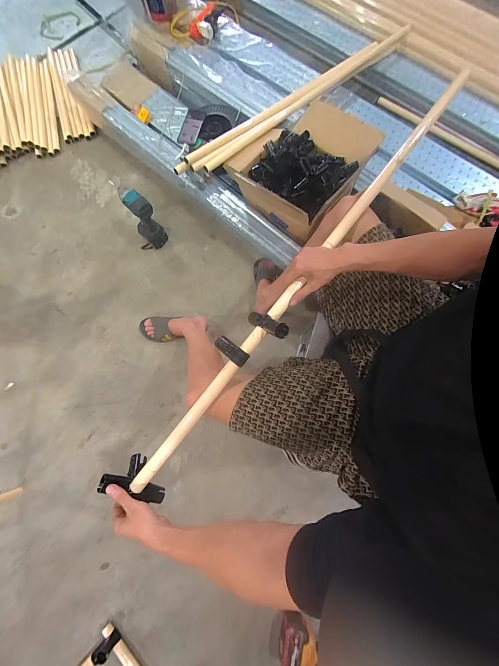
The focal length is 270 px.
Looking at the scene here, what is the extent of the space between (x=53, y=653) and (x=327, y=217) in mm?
1502

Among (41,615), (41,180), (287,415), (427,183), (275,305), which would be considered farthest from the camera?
(41,180)

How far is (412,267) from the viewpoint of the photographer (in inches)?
18.73

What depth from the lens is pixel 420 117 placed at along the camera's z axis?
4.001ft

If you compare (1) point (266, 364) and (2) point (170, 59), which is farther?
(2) point (170, 59)

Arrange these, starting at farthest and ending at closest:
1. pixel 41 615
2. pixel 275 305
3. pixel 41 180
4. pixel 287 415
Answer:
pixel 41 180 → pixel 41 615 → pixel 275 305 → pixel 287 415

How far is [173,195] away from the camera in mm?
1184

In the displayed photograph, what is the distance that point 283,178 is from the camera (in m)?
0.946

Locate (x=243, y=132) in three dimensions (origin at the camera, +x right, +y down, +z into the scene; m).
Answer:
(-0.022, -0.714, 0.943)

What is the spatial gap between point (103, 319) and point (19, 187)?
0.795m

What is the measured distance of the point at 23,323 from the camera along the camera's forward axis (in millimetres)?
1055

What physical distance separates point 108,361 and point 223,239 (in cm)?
66.9

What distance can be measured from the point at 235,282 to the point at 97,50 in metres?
1.485

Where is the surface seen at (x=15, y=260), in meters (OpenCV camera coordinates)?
(-0.982, -0.307, 1.115)

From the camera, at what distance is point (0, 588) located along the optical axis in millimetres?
849

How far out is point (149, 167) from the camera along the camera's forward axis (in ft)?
3.780

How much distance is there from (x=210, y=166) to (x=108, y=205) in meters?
0.542

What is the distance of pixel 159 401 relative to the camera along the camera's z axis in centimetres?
97.3

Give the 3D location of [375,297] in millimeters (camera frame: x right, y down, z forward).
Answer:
(268, -76, 564)

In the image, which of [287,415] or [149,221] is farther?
[149,221]

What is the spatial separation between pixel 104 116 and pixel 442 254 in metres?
1.388

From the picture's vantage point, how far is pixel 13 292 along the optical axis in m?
1.092

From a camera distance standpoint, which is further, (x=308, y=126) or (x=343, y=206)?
(x=308, y=126)
